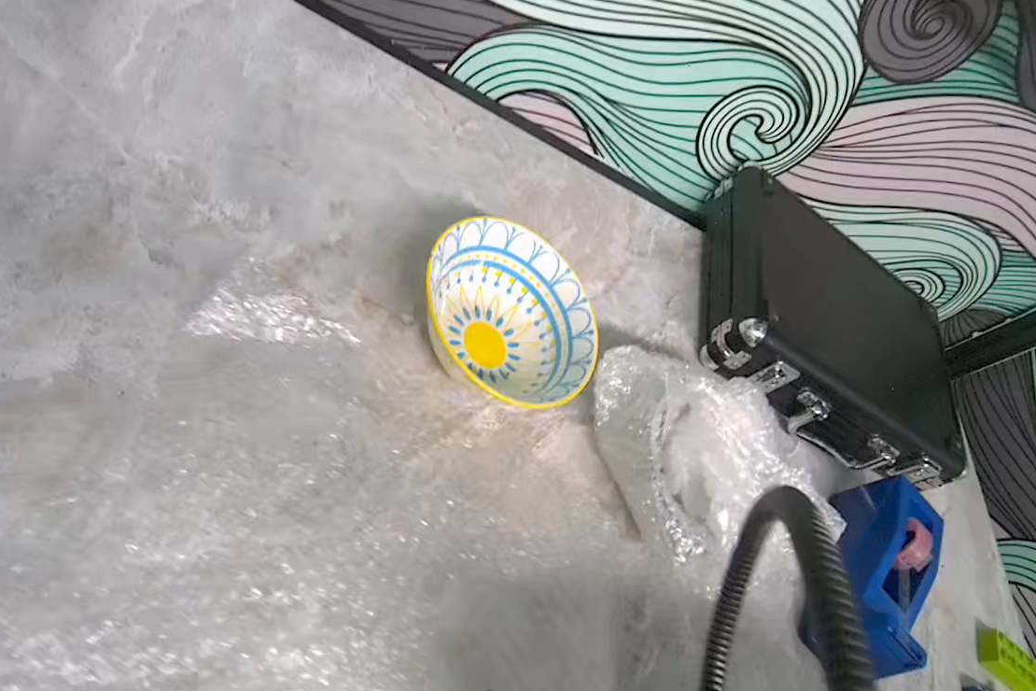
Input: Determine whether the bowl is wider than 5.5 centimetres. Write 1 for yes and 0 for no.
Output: 1
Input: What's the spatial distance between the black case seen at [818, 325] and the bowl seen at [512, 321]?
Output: 28.4 centimetres
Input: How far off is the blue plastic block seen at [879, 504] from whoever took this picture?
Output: 52.3 centimetres
